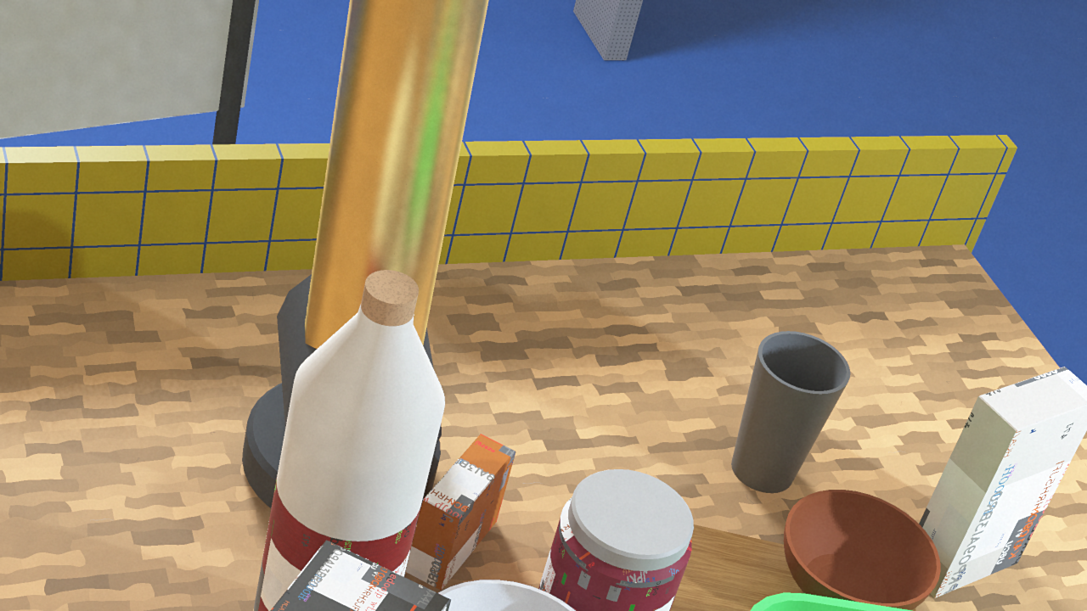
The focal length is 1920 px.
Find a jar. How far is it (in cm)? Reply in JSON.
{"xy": [620, 544], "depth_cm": 123.6}
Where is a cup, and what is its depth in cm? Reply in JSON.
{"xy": [786, 408], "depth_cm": 140.9}
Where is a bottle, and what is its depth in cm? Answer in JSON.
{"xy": [356, 442], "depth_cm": 107.5}
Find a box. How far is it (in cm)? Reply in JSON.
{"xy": [1004, 475], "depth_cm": 135.1}
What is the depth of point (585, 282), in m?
1.63
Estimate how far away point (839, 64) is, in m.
4.01
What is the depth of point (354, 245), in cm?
122.2
